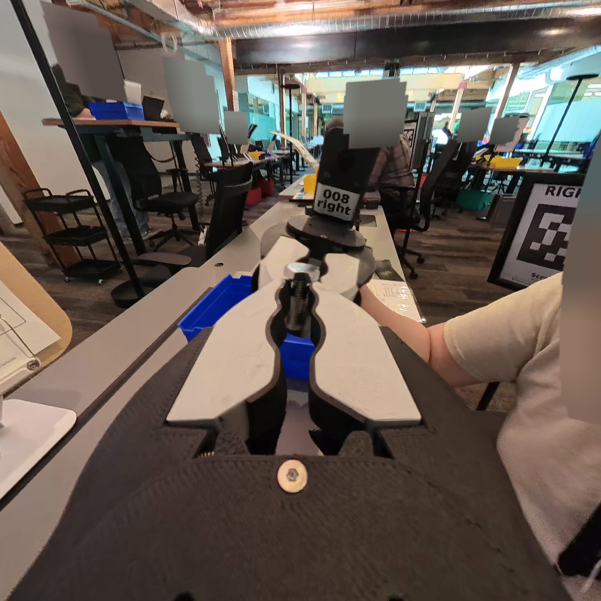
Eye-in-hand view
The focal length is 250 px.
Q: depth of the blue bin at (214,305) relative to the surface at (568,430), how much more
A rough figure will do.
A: 295 mm
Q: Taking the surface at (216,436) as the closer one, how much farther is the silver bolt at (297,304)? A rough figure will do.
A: 73 mm
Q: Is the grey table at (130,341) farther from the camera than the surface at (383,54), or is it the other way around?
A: the surface at (383,54)
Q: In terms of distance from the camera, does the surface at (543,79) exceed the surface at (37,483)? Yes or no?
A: yes
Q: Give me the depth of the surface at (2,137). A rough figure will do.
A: 1946 mm
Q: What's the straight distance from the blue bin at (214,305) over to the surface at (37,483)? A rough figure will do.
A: 359 mm
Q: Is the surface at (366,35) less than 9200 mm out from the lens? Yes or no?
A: yes
